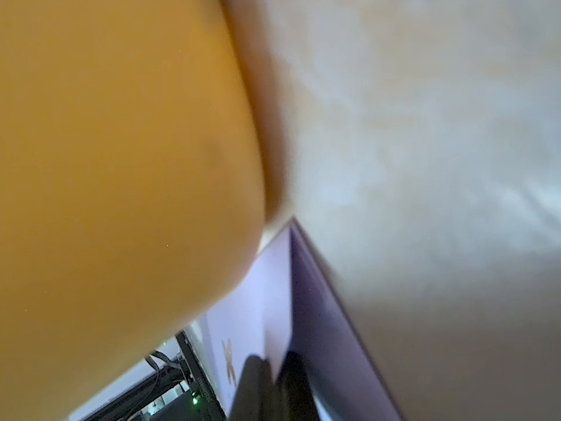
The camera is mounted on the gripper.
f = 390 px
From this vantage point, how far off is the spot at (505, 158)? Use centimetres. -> 3.2 cm.
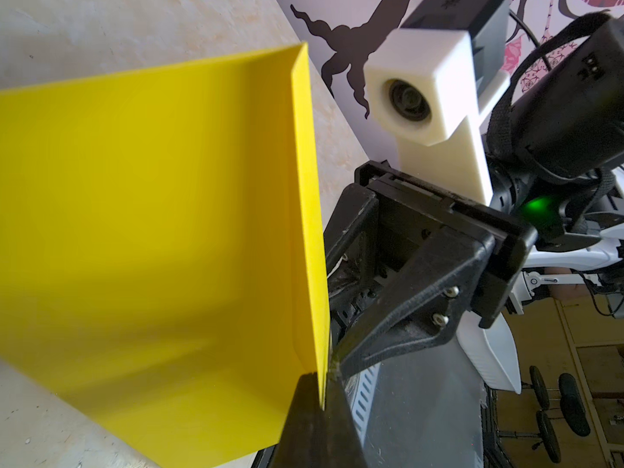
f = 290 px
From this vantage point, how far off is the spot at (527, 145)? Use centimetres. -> 16.6 cm.
